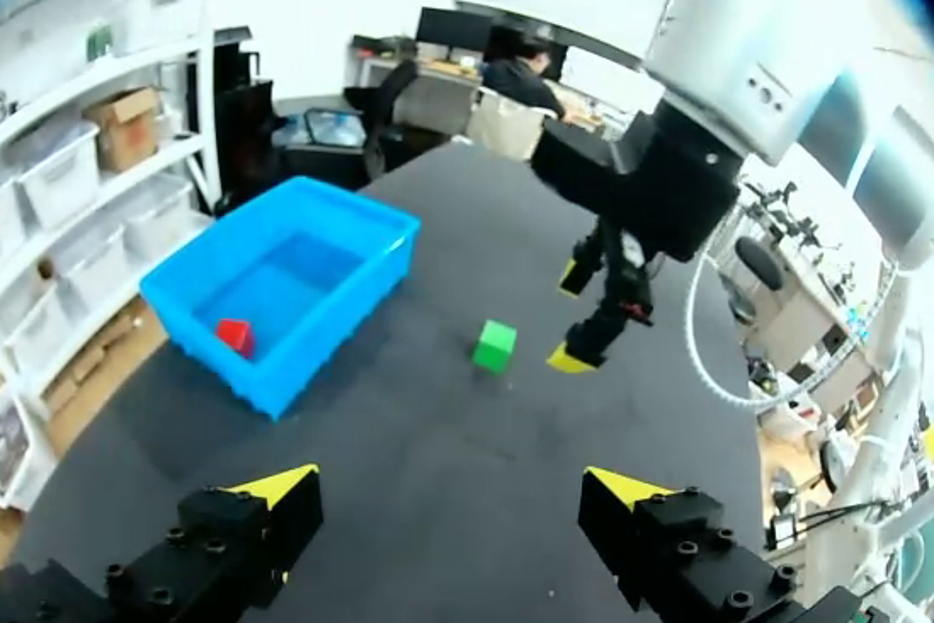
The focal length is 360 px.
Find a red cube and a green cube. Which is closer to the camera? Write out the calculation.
Red cube: pixel (237, 332), depth: about 25.5 cm
Green cube: pixel (494, 349), depth: about 31.8 cm
Comparison: 25.5 < 31.8
Closer: red cube
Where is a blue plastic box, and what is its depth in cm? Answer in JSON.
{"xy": [308, 256], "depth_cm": 37.8}
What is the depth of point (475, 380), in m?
0.322
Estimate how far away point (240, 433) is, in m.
0.236
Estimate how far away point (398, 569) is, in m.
0.201
